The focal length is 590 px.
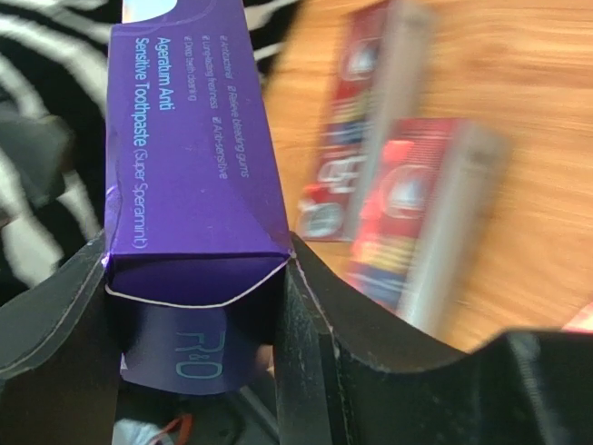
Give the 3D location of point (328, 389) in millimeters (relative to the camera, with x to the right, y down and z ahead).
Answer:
(4, 23, 84)

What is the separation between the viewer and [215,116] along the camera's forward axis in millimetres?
135

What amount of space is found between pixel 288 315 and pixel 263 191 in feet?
0.086

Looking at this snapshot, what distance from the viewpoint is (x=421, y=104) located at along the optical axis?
449 mm

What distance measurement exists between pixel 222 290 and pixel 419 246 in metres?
0.259

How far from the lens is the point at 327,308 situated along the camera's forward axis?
9.8 cm

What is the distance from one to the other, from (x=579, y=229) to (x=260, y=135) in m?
0.255

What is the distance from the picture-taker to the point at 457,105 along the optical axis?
1.390 feet

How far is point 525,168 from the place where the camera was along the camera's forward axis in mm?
369

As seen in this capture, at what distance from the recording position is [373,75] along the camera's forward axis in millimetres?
439

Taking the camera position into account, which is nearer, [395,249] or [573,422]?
[573,422]

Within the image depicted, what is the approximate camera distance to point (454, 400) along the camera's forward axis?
0.047 metres

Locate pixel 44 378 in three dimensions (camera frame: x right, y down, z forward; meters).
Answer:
(-0.033, 0.020, 0.073)

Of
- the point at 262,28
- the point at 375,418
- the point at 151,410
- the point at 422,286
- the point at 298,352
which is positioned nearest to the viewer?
the point at 375,418

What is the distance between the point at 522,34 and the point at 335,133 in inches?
5.47

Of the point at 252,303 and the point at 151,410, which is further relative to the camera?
the point at 151,410

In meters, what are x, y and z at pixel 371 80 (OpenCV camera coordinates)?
(0.054, -0.105, 0.440)

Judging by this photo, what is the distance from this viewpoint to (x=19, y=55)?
1.733 ft

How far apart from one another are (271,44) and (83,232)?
28.2cm

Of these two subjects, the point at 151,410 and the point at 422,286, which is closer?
the point at 422,286

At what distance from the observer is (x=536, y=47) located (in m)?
0.390

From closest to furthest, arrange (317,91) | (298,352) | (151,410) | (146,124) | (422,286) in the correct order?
(298,352) → (146,124) → (422,286) → (151,410) → (317,91)

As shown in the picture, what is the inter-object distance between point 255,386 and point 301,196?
6.49 inches
